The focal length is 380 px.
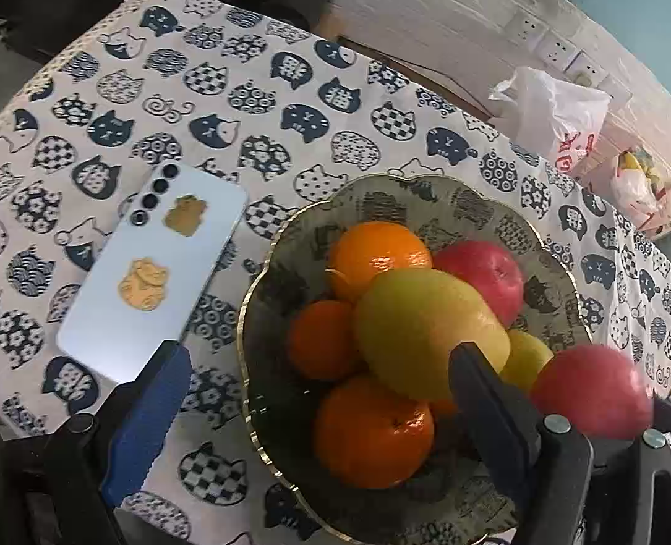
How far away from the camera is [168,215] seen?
0.242 meters

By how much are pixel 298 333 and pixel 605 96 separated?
0.877 m

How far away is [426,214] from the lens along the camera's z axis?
0.981 ft

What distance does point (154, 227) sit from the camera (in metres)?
0.236

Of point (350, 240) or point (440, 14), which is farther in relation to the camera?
point (440, 14)

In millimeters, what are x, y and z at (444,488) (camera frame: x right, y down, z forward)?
(77, 152, 227)

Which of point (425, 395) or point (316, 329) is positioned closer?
point (425, 395)

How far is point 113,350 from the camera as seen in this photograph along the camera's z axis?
200mm

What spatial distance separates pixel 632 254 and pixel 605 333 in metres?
0.128

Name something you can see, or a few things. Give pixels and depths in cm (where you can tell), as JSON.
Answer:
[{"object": "red apple", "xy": [487, 271], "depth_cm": 22.6}, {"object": "pale blue phone", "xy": [153, 271], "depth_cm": 22.5}, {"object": "yellow-green mango", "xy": [425, 333], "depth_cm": 16.5}, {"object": "gold-rimmed glass bowl", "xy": [258, 419]}]

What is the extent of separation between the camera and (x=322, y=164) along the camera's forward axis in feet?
0.974

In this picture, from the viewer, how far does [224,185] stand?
26.5 centimetres

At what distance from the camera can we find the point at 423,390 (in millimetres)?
170

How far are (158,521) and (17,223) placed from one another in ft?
0.739

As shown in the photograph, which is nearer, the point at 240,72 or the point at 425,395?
the point at 425,395

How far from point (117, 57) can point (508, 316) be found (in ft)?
1.285

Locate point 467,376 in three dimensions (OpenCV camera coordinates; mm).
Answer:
(38, 30, 103)

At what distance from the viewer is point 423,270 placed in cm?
18.4
